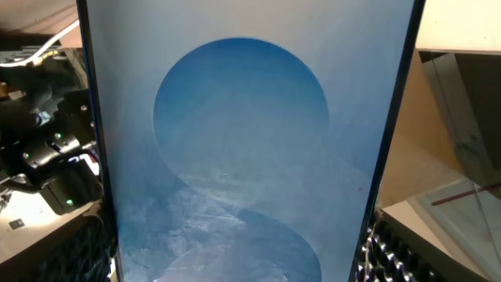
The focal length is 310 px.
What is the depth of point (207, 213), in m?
0.088
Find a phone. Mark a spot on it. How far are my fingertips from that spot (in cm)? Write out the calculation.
Where the fingertips would meet: pixel (237, 221), depth ≈ 9.5 cm
Phone: pixel (249, 37), depth ≈ 7.1 cm
Forward = object depth - fingertip depth = 7.1 - 9.5 = -2.4 cm
Right of the fingertips ≈ 0.3 cm
Down from the fingertips ≈ -5.1 cm
Straight-line distance = √(forward² + right² + down²) = √((-2.4)² + 0.3² + (-5.1)²) = 5.6 cm
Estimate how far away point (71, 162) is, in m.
0.402
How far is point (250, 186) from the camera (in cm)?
8.4
